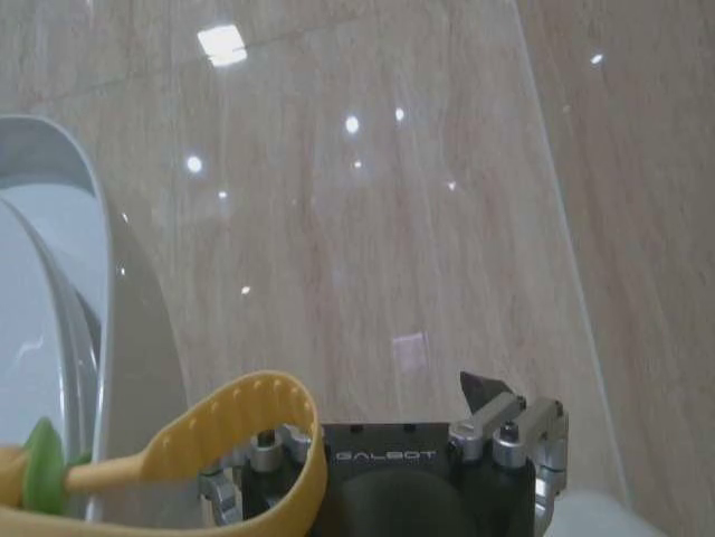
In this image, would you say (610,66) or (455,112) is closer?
(610,66)

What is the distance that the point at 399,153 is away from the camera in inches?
19.24

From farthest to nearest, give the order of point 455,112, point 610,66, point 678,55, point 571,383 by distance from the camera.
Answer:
point 455,112 > point 571,383 > point 610,66 > point 678,55

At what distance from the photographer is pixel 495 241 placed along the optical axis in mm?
450

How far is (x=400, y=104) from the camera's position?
506 mm

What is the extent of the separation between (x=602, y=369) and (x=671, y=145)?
0.648 feet

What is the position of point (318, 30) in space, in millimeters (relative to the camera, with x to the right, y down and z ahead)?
(-62, -279, 553)

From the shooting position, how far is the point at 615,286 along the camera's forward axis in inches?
14.47

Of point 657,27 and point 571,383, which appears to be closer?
point 657,27

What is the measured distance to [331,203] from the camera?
484 millimetres

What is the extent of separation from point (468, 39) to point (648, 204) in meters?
0.31

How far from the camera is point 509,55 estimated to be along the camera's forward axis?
504 millimetres

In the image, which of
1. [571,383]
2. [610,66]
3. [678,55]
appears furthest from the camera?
[571,383]

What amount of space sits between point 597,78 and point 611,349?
0.697ft

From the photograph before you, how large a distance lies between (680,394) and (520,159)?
260 millimetres

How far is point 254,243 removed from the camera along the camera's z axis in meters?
0.48

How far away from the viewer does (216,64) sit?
21.95 inches

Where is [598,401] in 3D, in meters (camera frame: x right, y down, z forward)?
(0.269, 0.107, 0.404)

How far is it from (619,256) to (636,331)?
56 mm

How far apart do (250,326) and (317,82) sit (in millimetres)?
280

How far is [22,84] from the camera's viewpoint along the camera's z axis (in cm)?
57.8

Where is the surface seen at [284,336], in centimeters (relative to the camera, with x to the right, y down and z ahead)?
(-9.4, 5.8, 45.3)

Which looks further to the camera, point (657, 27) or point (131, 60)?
point (131, 60)
